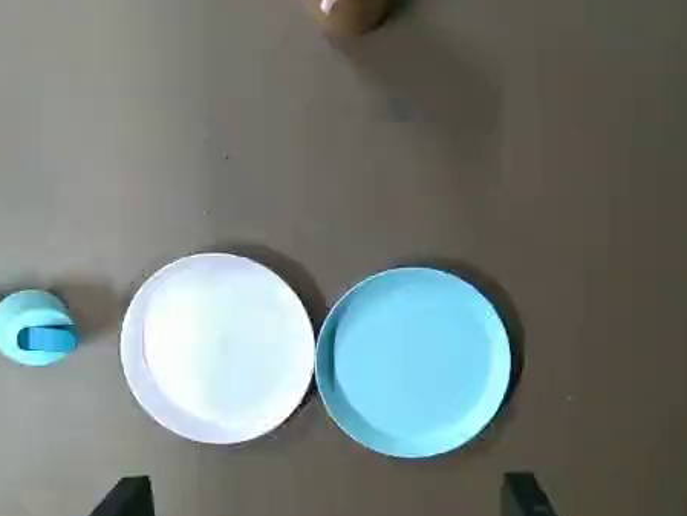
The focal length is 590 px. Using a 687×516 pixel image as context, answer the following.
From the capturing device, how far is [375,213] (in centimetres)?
55.8

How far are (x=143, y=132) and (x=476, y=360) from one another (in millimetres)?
382

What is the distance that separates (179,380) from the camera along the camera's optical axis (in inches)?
22.78

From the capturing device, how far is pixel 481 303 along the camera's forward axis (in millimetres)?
549

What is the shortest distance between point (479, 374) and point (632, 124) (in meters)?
0.273

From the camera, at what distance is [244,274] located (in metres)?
0.561

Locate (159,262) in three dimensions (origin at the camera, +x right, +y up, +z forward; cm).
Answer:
(-17.5, -0.5, 57.4)

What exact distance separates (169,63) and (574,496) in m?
0.572

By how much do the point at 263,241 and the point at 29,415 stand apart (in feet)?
0.970

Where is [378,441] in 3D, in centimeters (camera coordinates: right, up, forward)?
(3.4, -17.8, 56.9)

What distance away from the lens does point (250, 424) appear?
0.573 m

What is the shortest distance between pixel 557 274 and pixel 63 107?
491 millimetres

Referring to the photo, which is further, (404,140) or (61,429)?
(61,429)

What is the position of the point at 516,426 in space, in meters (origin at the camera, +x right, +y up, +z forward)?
(0.170, -0.165, 0.570)

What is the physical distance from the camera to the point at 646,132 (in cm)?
53.8

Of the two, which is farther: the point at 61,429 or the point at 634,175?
the point at 61,429

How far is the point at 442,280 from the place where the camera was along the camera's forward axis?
55.1cm

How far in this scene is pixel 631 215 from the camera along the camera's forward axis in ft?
1.790

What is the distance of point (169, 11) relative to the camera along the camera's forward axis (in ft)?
1.806

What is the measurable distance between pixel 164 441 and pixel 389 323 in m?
0.254
